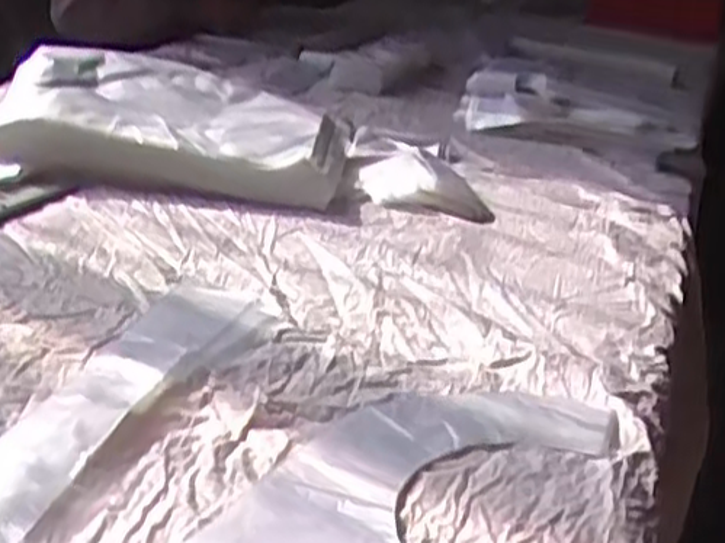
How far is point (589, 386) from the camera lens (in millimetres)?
700

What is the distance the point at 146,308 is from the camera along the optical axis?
755 mm

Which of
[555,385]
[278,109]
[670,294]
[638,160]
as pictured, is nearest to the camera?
[555,385]

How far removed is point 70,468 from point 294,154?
532 mm

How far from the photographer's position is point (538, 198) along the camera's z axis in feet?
3.687

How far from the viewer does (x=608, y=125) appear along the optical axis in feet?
4.486

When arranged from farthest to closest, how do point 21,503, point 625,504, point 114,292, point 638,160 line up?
point 638,160
point 114,292
point 625,504
point 21,503

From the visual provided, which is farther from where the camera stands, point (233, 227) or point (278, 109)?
point (278, 109)

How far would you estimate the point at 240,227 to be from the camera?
93.7 centimetres

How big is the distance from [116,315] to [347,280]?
0.202m

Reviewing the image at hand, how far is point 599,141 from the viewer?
1.334 meters

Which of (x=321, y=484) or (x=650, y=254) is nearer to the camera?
(x=321, y=484)

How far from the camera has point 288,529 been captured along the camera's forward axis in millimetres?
525

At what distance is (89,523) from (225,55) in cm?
127.0

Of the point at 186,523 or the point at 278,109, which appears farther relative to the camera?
the point at 278,109

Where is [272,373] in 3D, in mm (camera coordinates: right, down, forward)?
(-63, 72, 678)

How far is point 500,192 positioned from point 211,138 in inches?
13.47

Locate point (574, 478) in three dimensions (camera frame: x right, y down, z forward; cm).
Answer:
(13.1, 12.8, 60.5)

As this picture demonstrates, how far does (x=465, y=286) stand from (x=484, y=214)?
222 millimetres

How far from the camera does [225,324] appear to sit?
73.5 centimetres

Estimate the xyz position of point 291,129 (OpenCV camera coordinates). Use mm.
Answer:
(-79, -157, 1073)

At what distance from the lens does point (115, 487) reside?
1.785 feet

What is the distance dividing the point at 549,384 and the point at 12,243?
47.6 cm
